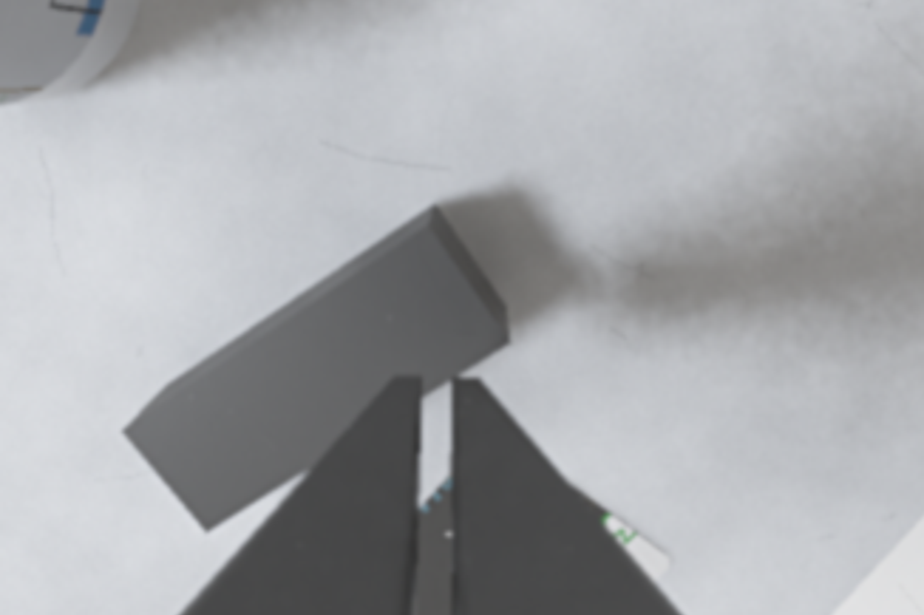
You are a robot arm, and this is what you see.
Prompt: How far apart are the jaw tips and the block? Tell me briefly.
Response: About 3.2 cm straight-line.

